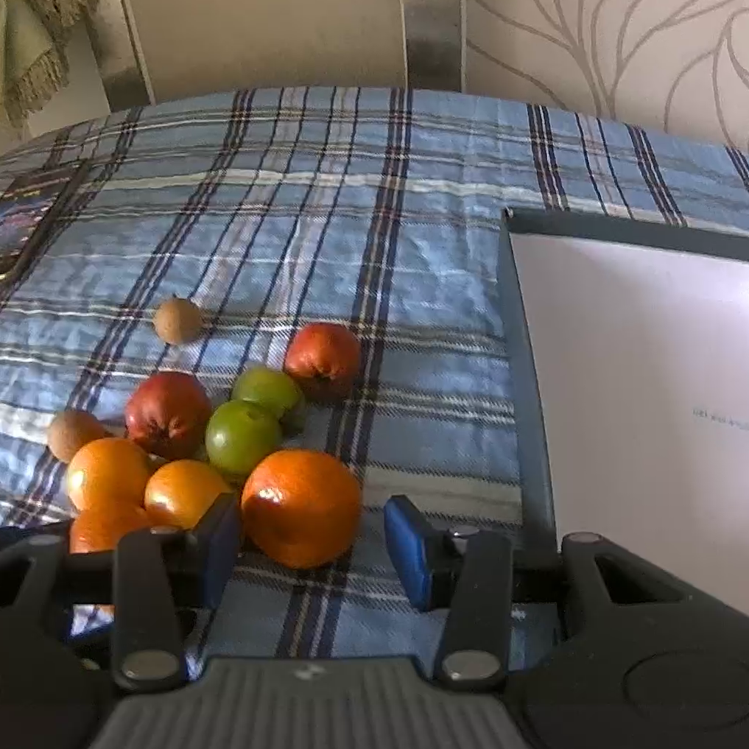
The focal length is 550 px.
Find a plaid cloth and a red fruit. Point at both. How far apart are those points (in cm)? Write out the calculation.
Plaid cloth: at (289, 208), depth ≈ 33.8 cm
Red fruit: at (166, 415), depth ≈ 20.4 cm
Gap across the image ≈ 12.8 cm
Depth gap = 33.8 - 20.4 = 13.4 cm
Straight-line distance = √(gap across the image² + depth gap²) = √(12.8² + 13.4²) = 18.5 cm
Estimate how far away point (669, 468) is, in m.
0.182
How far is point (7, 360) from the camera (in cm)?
27.5
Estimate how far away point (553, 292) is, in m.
0.248
